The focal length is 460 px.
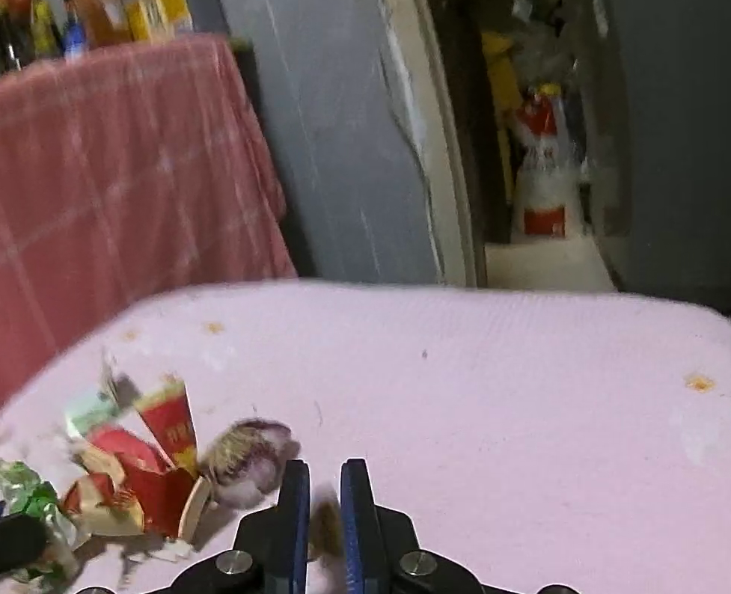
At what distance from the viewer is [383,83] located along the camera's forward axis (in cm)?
59.2

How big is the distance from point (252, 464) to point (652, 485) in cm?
14.7

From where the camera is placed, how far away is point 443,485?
0.488ft

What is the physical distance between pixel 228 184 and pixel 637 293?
941mm

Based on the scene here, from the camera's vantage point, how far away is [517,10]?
4.092 ft

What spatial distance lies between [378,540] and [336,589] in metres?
0.056

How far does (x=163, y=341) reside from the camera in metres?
0.280

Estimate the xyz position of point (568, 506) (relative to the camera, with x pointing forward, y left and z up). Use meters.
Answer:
(0.127, -0.067, -0.065)

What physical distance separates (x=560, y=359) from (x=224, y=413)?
0.538ft

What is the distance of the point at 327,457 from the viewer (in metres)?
0.175

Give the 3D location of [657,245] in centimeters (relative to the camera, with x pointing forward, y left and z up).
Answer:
(89.2, -66.5, 13.7)

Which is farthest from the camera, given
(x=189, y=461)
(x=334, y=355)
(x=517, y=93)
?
(x=517, y=93)

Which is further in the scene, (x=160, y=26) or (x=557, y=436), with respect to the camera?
(x=160, y=26)

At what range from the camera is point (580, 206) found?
4.667ft

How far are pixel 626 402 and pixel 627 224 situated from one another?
94.3 centimetres

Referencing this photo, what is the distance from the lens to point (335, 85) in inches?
24.03

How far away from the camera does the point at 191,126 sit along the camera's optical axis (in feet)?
1.583

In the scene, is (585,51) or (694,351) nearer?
(694,351)

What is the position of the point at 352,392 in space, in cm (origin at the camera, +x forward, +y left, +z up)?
(20.9, 0.6, -4.4)

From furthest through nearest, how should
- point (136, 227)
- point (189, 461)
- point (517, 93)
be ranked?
point (517, 93) > point (136, 227) > point (189, 461)

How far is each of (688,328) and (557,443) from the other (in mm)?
111

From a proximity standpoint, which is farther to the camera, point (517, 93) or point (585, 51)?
point (517, 93)

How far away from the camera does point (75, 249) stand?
0.354 m
